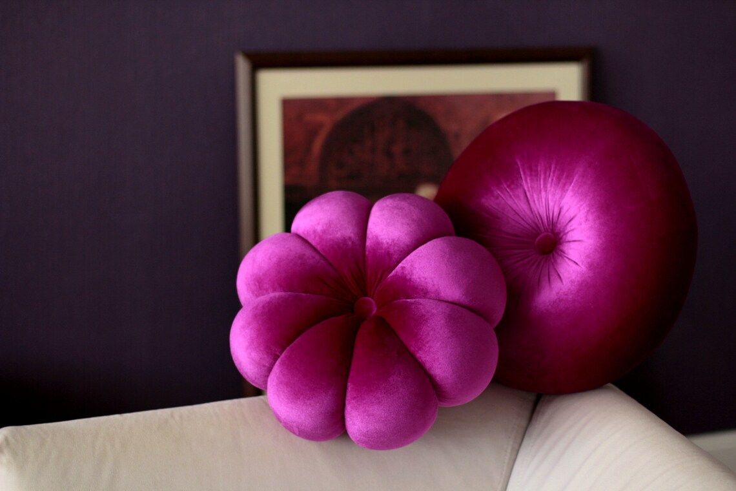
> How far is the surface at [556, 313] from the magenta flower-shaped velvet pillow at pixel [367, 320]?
23.8 centimeters
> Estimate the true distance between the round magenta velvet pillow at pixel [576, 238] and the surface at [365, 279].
26.6 centimeters
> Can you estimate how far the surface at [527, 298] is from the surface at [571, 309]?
5.7 centimeters
